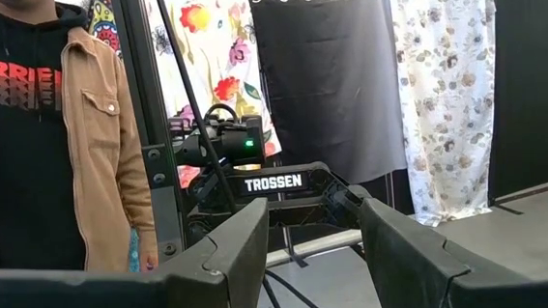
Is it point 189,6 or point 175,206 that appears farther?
point 189,6

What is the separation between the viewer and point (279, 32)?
2029 millimetres

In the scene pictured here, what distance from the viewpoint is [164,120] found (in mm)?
271

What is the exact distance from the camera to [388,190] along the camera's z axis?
2.54m

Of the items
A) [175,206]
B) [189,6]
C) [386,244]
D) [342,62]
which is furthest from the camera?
[342,62]

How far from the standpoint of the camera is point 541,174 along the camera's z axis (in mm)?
2839

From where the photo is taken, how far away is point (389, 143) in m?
2.41

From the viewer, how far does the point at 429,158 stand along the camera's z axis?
2.54 metres

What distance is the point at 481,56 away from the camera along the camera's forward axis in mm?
2405

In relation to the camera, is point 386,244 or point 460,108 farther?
point 460,108

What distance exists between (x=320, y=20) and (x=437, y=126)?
1.27 m

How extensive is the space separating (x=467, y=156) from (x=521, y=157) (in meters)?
0.60

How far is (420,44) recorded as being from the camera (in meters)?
2.33

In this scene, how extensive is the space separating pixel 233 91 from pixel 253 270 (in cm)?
195.0

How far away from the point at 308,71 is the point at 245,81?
0.45 metres

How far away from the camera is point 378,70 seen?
7.487ft

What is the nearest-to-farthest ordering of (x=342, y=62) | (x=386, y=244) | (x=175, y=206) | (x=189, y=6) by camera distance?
(x=386, y=244) < (x=175, y=206) < (x=189, y=6) < (x=342, y=62)

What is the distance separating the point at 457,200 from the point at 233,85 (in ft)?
6.95

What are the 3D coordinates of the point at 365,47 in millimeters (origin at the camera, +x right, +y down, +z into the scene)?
(654, -758, 2222)

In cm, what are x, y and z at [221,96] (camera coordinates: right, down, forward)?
(-32.2, -35.8, 193.8)

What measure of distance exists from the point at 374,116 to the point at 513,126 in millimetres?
1336

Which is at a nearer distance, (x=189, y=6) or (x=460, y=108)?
(x=189, y=6)

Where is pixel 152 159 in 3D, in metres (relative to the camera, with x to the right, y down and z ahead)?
(-0.103, 0.005, 0.266)
